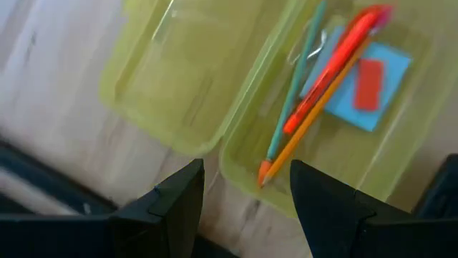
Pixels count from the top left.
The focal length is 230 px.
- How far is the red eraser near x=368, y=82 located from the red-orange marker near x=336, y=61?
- A string stretched from the red eraser to the red-orange marker would measure 3.7 centimeters.
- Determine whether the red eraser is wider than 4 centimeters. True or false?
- false
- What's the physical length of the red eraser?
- From one end to the other, the red eraser is roughly 4.9 centimeters.
